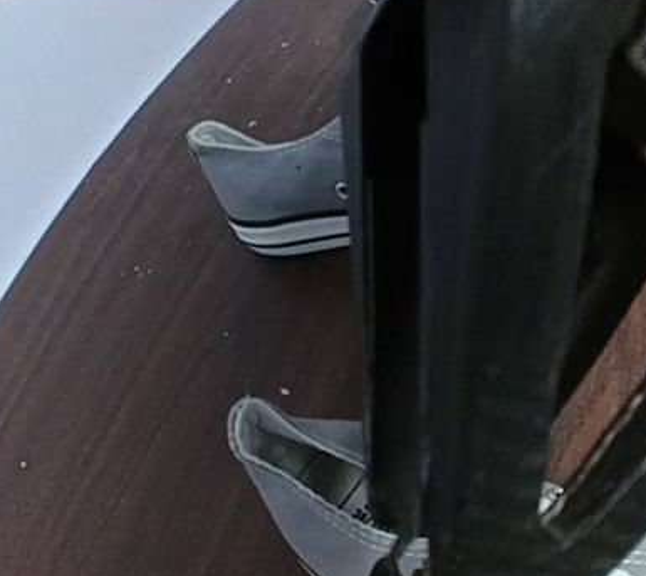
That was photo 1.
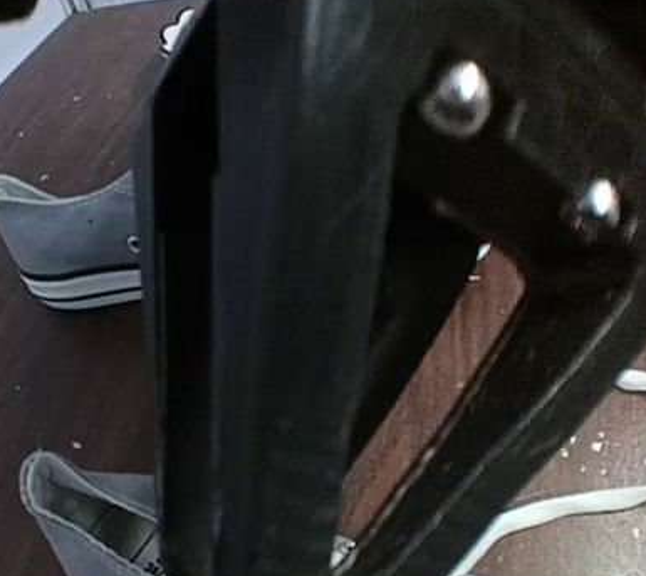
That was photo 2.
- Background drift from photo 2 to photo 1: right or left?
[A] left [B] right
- B
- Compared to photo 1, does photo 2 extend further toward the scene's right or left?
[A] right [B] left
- A
